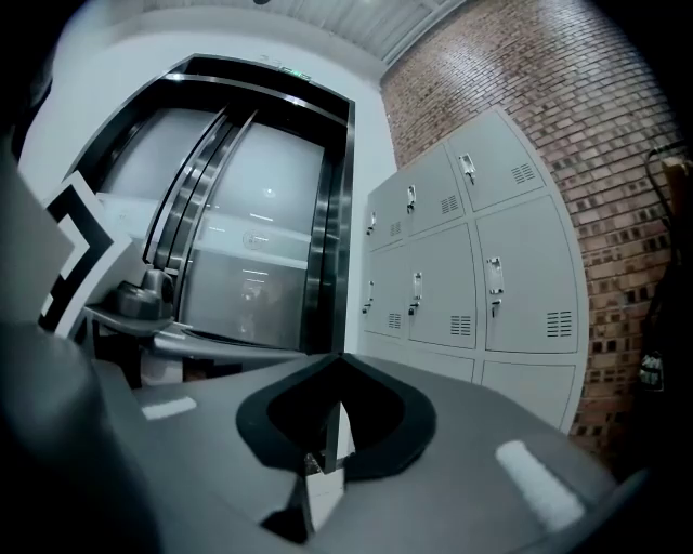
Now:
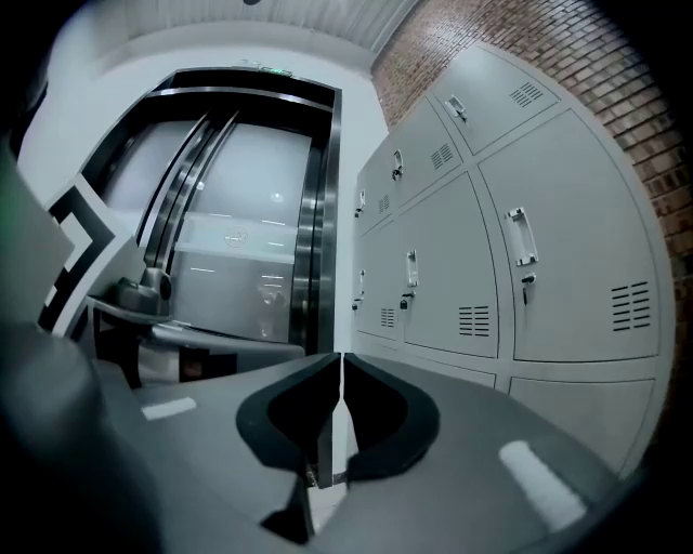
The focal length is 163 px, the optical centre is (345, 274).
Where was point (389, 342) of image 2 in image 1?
[395, 340]
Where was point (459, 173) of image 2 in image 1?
[461, 222]
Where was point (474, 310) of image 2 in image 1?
[461, 318]
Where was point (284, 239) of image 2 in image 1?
[297, 246]
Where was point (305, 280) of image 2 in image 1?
[317, 281]
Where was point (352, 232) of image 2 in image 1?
[362, 245]
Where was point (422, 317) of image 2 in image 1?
[424, 321]
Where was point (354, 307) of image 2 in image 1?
[364, 311]
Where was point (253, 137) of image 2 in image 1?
[271, 140]
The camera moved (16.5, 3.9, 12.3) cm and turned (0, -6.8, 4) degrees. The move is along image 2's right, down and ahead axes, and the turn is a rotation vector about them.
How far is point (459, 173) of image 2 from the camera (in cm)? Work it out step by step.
Match in image 1: (461, 222)
Lens distortion: too large to triangulate
Estimated depth ~ 32.3 cm
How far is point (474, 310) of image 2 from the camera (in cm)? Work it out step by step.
Match in image 1: (461, 318)
Lens distortion: too large to triangulate
Estimated depth ~ 27.9 cm
